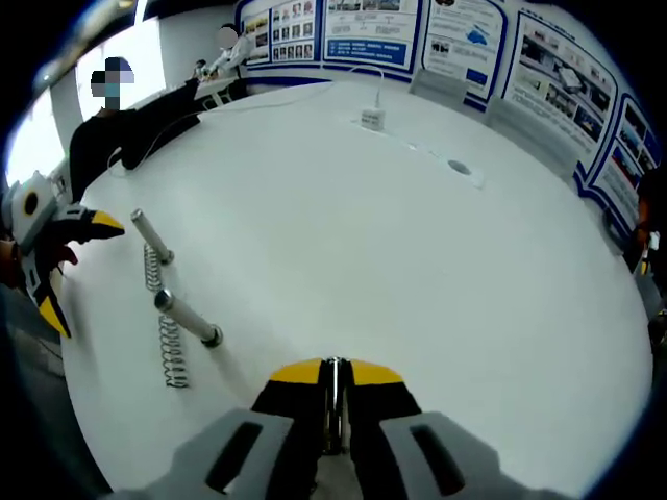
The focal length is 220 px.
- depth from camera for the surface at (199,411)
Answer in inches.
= 3.6
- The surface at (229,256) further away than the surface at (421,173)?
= No.
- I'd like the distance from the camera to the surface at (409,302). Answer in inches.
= 5.9
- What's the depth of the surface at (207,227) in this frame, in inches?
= 7.2
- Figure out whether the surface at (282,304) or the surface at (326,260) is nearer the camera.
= surface at (282,304)
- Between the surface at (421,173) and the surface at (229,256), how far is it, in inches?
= 9.7
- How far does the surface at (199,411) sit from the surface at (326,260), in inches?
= 5.7
